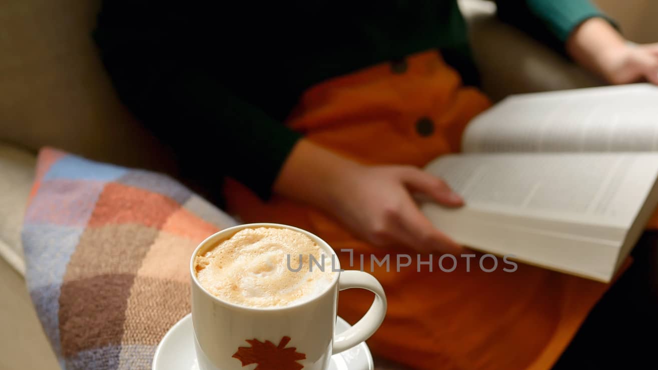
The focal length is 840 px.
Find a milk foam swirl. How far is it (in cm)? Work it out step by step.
Position in the image: (263, 268)
Edges: (194, 269), (331, 266)
Apparent size = √((331 − 194)² + (269 − 266)²) = 137 px
Real size ≈ 7.5 cm
Depth = focal length × real size ÷ apparent size = 840 × 7.5 ÷ 137 = 46.0 cm
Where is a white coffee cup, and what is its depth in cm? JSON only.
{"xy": [274, 338], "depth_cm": 45.5}
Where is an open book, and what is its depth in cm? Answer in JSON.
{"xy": [569, 173], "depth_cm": 75.4}
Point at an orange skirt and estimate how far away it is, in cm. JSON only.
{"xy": [436, 301], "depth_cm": 72.5}
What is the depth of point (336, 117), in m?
0.81
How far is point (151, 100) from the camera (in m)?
0.75
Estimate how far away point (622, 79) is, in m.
0.92
